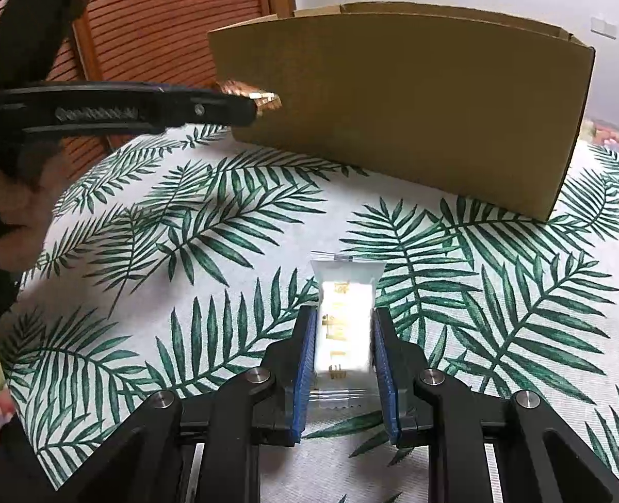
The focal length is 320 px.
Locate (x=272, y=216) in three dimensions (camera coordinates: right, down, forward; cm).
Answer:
(-2.6, -2.4, 22.2)

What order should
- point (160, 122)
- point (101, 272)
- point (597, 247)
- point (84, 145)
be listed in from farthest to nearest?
point (84, 145)
point (101, 272)
point (597, 247)
point (160, 122)

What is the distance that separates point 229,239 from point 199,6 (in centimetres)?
94.6

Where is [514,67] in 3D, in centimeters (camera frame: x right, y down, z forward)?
(10.9, -9.9, 12.4)

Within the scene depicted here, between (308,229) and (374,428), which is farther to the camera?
(308,229)

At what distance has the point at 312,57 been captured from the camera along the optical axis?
197 mm

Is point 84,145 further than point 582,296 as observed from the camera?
Yes

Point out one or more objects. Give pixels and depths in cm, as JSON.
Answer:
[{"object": "white packet", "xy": [343, 330], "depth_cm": 11.7}]

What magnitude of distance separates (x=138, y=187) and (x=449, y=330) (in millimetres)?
304

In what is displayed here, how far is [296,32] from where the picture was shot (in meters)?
0.188

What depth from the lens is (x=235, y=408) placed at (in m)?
0.070

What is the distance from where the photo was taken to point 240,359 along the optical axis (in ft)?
0.481

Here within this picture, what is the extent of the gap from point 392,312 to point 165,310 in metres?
0.129

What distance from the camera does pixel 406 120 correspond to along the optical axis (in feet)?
0.631

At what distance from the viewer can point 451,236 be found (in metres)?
0.182

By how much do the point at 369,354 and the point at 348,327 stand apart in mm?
13

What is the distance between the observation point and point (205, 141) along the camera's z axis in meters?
0.342

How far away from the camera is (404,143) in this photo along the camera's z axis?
20.6 centimetres
